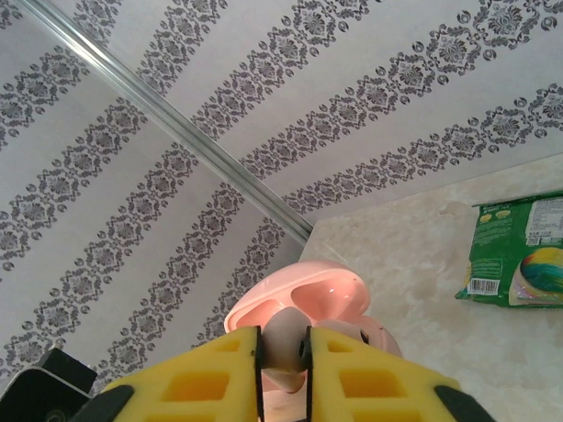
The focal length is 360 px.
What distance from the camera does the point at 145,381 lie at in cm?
6.6

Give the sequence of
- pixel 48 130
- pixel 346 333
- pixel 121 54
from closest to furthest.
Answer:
pixel 346 333 < pixel 48 130 < pixel 121 54

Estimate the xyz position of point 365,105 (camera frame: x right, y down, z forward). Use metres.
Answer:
(0.128, -0.161, 0.553)

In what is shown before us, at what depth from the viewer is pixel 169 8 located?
0.57 meters

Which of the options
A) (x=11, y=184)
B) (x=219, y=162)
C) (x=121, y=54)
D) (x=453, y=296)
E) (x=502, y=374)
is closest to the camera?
(x=502, y=374)

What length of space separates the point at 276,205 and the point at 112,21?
49.2cm

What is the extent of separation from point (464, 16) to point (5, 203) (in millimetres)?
709

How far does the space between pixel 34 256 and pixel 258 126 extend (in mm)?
447

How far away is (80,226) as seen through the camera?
0.64 m

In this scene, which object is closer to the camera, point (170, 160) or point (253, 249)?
point (170, 160)

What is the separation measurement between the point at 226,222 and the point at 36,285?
1.207ft

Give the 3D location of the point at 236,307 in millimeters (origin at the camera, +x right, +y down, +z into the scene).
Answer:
(-15, 31, 117)

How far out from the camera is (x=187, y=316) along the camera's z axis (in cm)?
71.6

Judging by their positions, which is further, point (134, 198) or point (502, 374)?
point (134, 198)

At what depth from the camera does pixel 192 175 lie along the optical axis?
0.78m

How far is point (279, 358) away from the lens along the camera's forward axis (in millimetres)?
87

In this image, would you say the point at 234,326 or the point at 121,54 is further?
the point at 121,54

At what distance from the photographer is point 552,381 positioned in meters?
0.33

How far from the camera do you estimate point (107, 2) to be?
23.92 inches

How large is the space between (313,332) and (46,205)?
2.203ft

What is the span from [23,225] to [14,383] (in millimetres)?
578

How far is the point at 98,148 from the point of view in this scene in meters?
0.68

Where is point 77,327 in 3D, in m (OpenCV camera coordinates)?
(-0.344, 0.198, 0.606)
